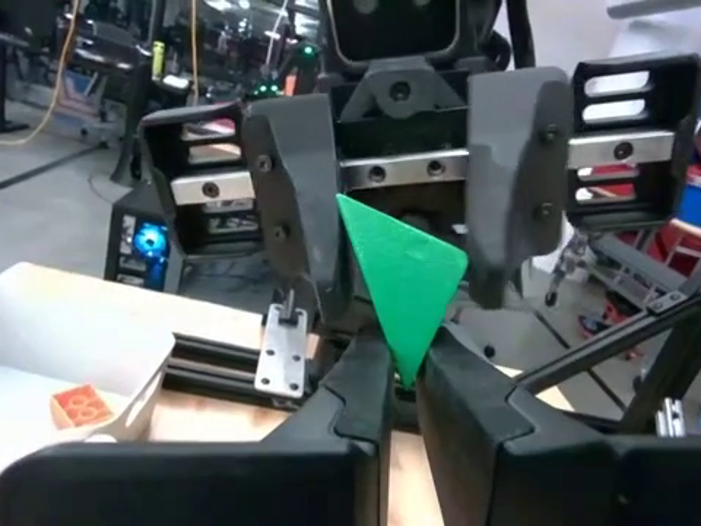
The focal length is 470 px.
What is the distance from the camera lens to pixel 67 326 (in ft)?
1.377

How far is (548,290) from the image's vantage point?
11.030 feet

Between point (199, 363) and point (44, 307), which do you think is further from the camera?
point (199, 363)

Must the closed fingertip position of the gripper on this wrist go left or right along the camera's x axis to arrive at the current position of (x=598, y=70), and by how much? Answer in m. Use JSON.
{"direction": "right", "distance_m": 0.070}

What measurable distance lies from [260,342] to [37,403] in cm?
24.2

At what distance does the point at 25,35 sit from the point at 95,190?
138.0 cm

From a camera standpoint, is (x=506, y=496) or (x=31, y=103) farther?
(x=31, y=103)

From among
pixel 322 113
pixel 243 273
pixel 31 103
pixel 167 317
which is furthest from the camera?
pixel 31 103

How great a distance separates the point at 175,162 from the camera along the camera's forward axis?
0.569ft

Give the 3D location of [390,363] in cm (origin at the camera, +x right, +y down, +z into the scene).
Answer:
(0.7, 1.8, 8.5)

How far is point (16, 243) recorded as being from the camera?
7.602ft

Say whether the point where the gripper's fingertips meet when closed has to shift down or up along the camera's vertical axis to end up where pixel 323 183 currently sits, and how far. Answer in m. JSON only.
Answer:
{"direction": "up", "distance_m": 0.042}

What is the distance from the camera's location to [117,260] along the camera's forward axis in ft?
6.001

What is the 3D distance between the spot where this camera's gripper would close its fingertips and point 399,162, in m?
0.075

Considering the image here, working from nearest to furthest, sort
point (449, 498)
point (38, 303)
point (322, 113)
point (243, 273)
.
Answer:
point (449, 498)
point (322, 113)
point (38, 303)
point (243, 273)

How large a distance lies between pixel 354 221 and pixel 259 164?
73 millimetres

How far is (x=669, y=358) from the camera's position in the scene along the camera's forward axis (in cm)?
49.9

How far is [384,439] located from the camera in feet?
0.204

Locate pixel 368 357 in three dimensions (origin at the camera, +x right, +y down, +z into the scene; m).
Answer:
(0.003, 0.017, 0.087)

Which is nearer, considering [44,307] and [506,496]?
[506,496]

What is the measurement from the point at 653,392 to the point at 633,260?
2.552m

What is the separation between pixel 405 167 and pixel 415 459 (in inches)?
15.26

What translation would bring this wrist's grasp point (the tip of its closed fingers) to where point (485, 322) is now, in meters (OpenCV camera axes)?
(0.763, 0.319, 2.593)

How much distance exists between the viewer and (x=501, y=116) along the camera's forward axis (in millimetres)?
133

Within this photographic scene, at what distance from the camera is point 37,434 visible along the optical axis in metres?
0.375

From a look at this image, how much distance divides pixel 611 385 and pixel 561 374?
235.5 cm

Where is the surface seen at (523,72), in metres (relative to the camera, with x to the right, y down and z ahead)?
(0.050, -0.055, 0.135)
